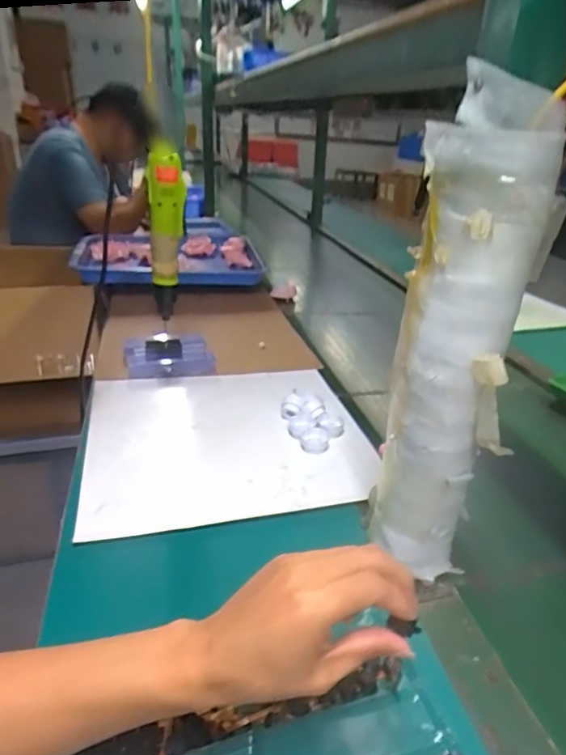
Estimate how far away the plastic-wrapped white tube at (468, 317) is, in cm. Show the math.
Endpoints: (511, 73), (418, 578)
Real size ≈ 39.7 cm
Size in pixels = √((511 − 418)² + (578 − 73)²) = 513 px
Focal length ≈ 530 px
Distance from the camera = focal length × real size / size in pixels = 530 × 39.7 / 513 = 41.0 cm
